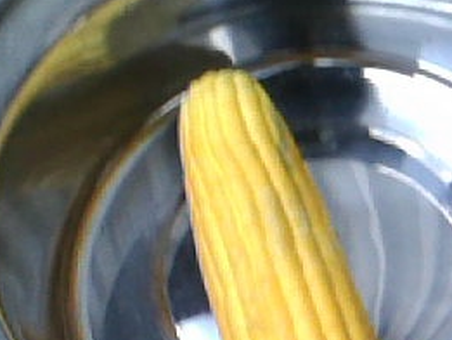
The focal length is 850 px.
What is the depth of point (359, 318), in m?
0.241
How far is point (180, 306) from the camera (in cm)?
32.3
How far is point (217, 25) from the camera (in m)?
0.326
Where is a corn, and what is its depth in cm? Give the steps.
Pixel: (281, 288)
Endpoints: (206, 289), (342, 250)
Size in pixels = √((342 - 206)² + (289 - 250)²) = 141 px
True size ≈ 4.3 cm
Depth = focal length × true size / size in pixels = 850 × 4.3 / 141 = 25.9 cm
